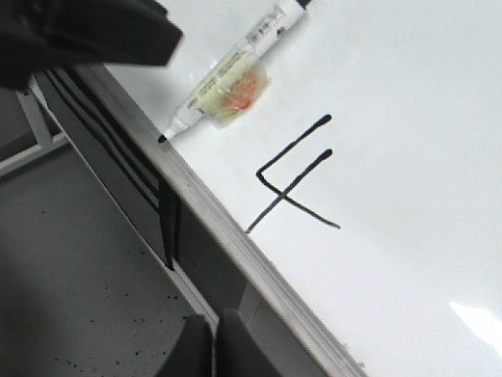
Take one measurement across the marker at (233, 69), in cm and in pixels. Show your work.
True size ≈ 1.7 cm
Opposite edges: (222, 58), (241, 77)
Size in pixels = √((241 - 222)² + (77 - 58)²) = 27 px
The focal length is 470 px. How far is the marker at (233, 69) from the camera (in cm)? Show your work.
Depth = focal length · true size / size in pixels = 470 · 1.7 / 27 = 29.6 cm
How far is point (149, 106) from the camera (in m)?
0.357
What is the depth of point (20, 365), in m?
1.132
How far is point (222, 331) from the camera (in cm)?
10.0
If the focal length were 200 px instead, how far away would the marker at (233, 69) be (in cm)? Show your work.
Depth = focal length · true size / size in pixels = 200 · 1.7 / 27 = 12.6 cm
